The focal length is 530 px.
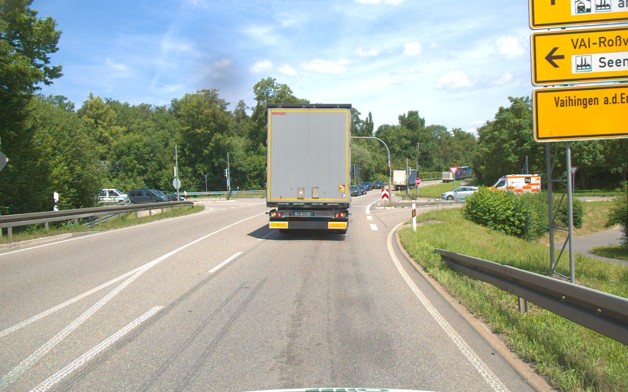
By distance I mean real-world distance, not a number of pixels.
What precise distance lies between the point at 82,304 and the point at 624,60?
8316 millimetres

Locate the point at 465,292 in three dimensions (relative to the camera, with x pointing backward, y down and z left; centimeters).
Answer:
(-740, 133, -205)

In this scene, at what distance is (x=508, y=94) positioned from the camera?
7973mm

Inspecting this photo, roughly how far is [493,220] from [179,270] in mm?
16148

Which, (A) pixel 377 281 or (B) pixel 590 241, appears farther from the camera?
(B) pixel 590 241

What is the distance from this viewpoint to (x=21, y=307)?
691 centimetres

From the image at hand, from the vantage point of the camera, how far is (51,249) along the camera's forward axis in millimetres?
13471

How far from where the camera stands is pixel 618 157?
2538 inches

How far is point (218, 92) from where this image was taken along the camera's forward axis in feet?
253

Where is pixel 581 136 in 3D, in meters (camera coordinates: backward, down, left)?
(-7.71, -0.78, -3.82)

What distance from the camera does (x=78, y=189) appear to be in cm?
3466

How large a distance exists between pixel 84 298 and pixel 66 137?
28334 millimetres

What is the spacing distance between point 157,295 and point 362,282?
330 cm

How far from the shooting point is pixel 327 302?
7.31 metres

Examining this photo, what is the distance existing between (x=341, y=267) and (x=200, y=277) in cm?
287

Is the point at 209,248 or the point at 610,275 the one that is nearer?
the point at 610,275

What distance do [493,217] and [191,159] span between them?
59.0 m

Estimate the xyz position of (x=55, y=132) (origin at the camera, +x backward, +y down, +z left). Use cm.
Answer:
(-3182, -347, 1589)

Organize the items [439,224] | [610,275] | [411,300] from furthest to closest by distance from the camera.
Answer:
[439,224] → [610,275] → [411,300]

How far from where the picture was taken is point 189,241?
617 inches

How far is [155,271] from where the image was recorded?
1004cm

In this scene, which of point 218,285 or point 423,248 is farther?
point 423,248

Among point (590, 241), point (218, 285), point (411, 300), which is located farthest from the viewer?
point (590, 241)
